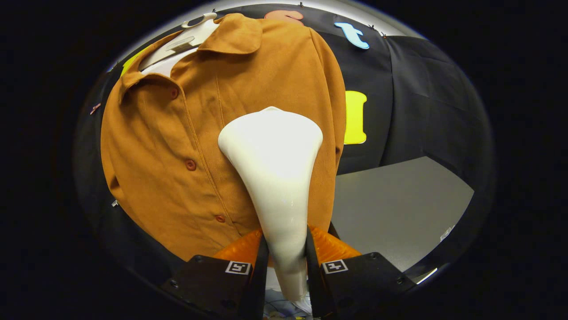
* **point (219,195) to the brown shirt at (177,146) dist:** 87 millimeters
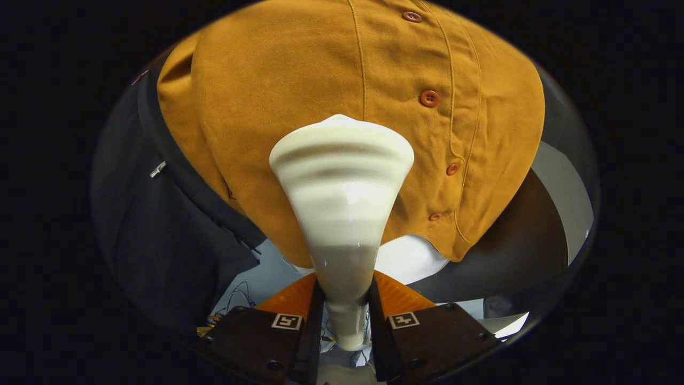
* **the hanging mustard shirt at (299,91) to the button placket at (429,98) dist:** 91 millimeters
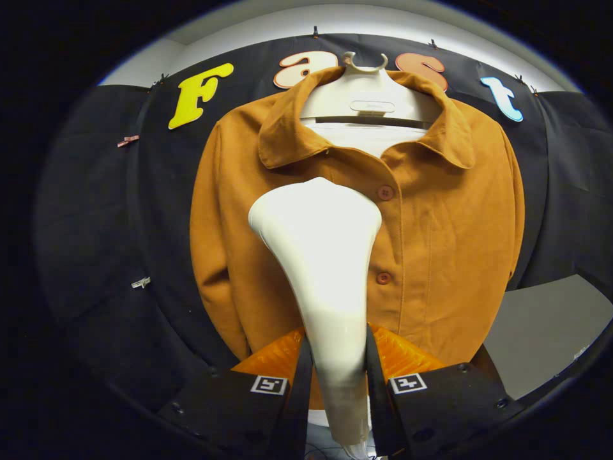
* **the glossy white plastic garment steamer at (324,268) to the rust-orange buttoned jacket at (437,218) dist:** 150 millimeters
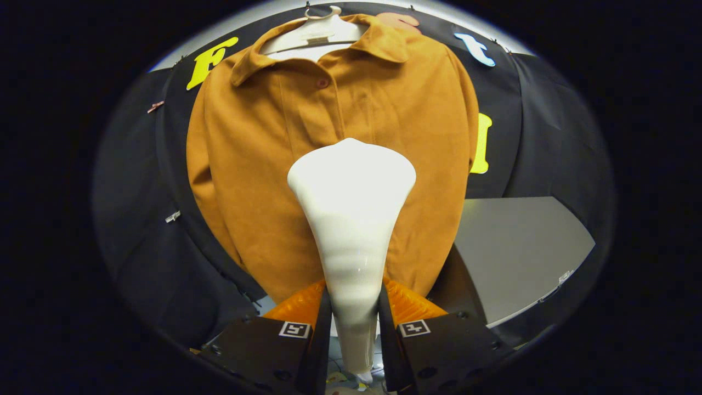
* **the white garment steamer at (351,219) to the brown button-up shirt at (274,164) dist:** 141 millimeters
